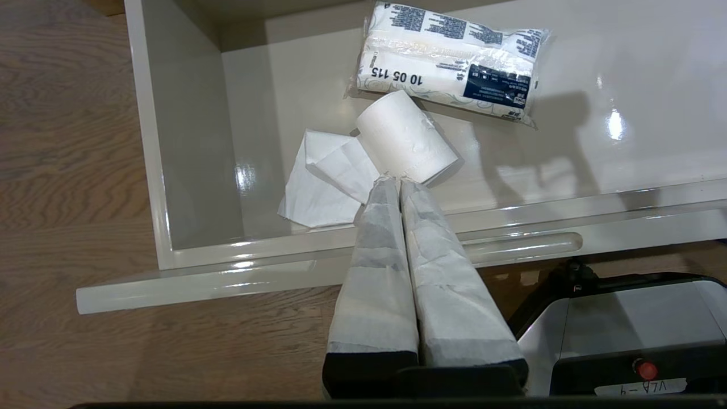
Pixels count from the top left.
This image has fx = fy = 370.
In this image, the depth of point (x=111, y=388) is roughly 0.90 m.
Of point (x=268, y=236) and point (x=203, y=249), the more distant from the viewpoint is point (x=268, y=236).
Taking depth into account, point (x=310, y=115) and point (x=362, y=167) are 0.10 m apart.
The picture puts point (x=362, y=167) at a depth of 0.42 m.
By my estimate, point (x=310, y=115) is 0.45 m from the camera.
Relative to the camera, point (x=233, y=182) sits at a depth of 0.44 m.
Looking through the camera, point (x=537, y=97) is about 0.43 m away.
